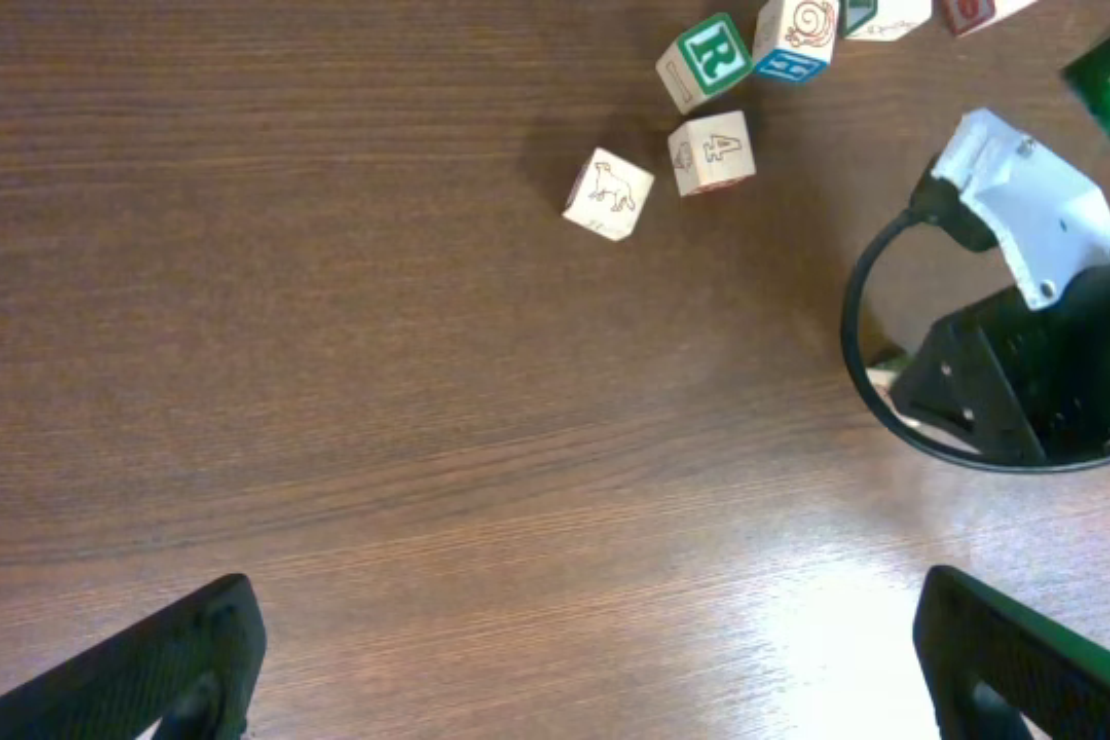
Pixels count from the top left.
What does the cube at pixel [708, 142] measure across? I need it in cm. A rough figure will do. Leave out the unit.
4
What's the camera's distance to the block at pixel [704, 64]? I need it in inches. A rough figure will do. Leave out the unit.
12
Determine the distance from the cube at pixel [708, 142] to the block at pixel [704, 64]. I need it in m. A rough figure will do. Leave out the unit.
0.04
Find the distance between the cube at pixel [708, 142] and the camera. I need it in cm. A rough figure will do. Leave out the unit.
31
